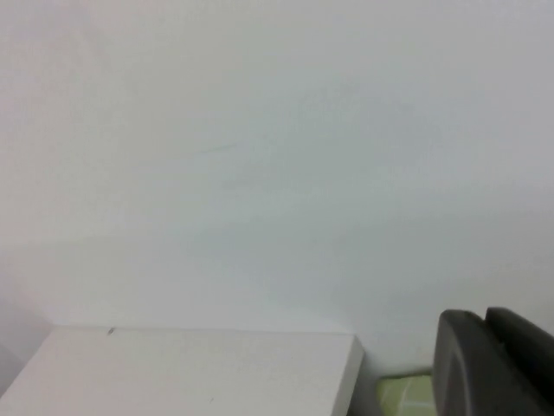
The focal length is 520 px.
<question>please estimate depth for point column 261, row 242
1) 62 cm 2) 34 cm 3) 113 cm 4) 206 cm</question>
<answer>1</answer>
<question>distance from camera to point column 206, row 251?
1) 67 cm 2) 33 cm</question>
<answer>1</answer>
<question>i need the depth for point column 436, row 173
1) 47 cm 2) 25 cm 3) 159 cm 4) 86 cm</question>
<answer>1</answer>
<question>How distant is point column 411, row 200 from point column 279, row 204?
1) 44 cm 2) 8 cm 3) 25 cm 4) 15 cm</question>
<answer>4</answer>
